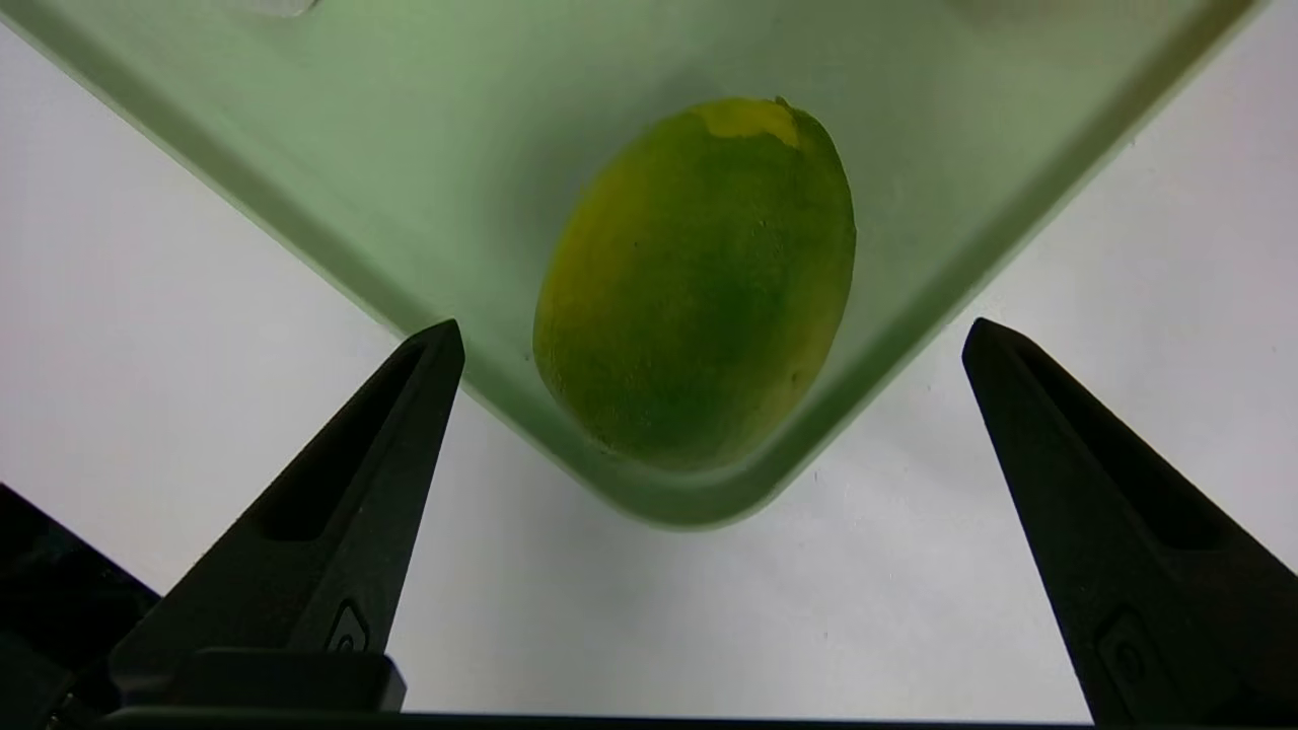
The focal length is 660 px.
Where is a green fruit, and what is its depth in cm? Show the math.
Pixel: (701, 284)
Opposite edges: (627, 456), (775, 100)
Span in pixels = sqrt((775 - 627)**2 + (456 - 100)**2) = 386 px
Physical span ~ 7.6 cm
Distance from the camera = focal length * physical span / span in pixels = 660 * 7.6 / 386 = 13.0 cm
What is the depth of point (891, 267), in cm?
18.0
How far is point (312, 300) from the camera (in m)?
0.20
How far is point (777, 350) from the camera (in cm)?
12.6
